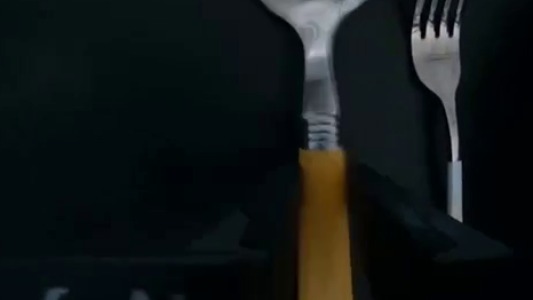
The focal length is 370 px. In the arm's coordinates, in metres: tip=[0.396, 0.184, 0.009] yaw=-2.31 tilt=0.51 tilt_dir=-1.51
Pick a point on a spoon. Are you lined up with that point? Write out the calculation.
Spoon: pixel (321, 81)
Where the gripper would land: (330, 183)
Gap right in the picture ≈ -0.003 m
Gap up in the picture ≈ 0.030 m
Picture right, in the arm's axes = (cos(yaw), sin(yaw)) = (cos(-2.31), sin(-2.31)) = (-0.674, -0.739)
Picture up, in the arm's axes = (-sin(yaw), cos(yaw)) = (0.739, -0.674)
Move = gap right × picture right + gap up × picture up = -0.003 × (-0.674, -0.739) + 0.030 × (0.739, -0.674) = (0.024, -0.018) m
Target = tip + move = (0.396, 0.184) + (0.024, -0.018) = (0.420, 0.166) m
Distance to move = √(0.024² + (-0.018)²) = 0.030 m
Lined up (within 0.02 m)? 0.030 ≥ 0.02, so no
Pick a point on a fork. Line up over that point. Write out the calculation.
Fork: pixel (445, 58)
Where the gripper would land: (330, 183)
Gap right in the picture ≈ 0.046 m
Gap up in the picture ≈ 0.040 m
Picture right, in the arm's axes = (cos(yaw), sin(yaw)) = (cos(-2.31), sin(-2.31)) = (-0.674, -0.739)
Picture up, in the arm's axes = (-sin(yaw), cos(yaw)) = (0.739, -0.674)
Move = gap right × picture right + gap up × picture up = 0.046 × (-0.674, -0.739) + 0.040 × (0.739, -0.674) = (-0.001, -0.061) m
Target = tip + move = (0.396, 0.184) + (-0.001, -0.061) = (0.395, 0.123) m
Distance to move = √((-0.001)² + (-0.061)²) = 0.061 m
Lined up to begin with (within 0.02 m)? 0.061 ≥ 0.02, so no
